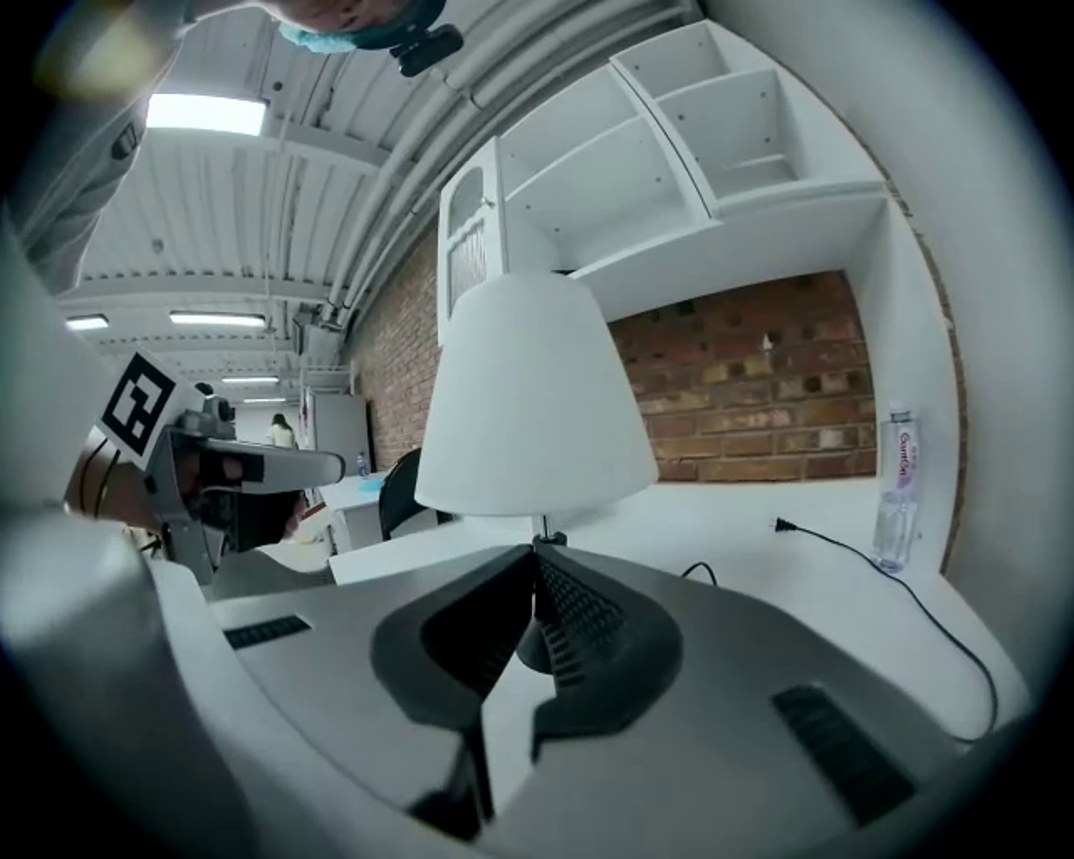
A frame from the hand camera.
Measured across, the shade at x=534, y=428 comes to 147 mm.
